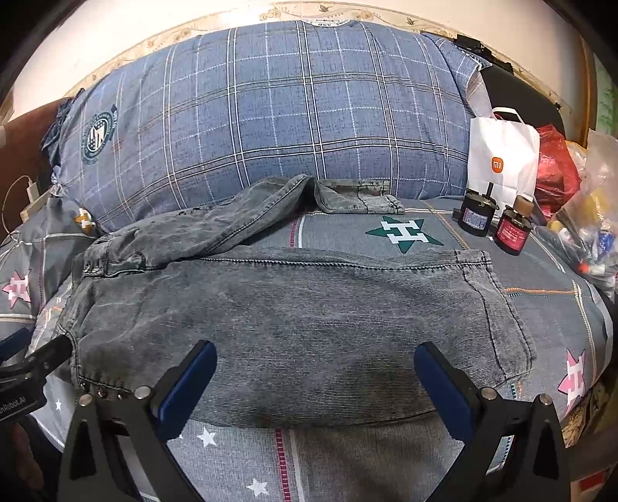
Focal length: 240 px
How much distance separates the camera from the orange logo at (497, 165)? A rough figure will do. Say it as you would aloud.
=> Thirty-four centimetres
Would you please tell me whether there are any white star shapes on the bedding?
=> Yes, there are.
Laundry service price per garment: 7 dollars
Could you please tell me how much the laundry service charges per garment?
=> 7 dollars
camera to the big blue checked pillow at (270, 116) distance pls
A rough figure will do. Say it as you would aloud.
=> Forty-one centimetres
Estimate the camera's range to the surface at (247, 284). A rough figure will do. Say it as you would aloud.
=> Twenty-five centimetres
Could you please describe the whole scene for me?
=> A grey denim garment is spread out on patterned bedding, with a large blue item in a plaid pattern behind it. Two small dark containers and several bags sit on the right, and black gripper fingers with blue pads reach in from the bottom of the view.
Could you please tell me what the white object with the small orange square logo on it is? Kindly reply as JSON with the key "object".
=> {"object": "bag"}
